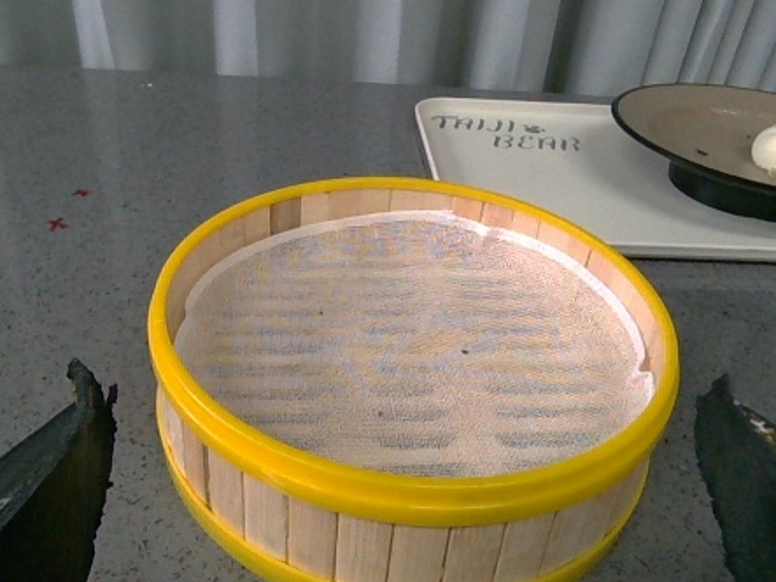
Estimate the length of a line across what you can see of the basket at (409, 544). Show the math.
Actual size ~ 19.9 cm
Edges: (149, 312), (646, 478)
Size in pixels = sqrt((646 - 149)**2 + (478 - 312)**2) = 524 px
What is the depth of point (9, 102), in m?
0.65
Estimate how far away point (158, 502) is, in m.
0.28
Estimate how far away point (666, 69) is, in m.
0.74
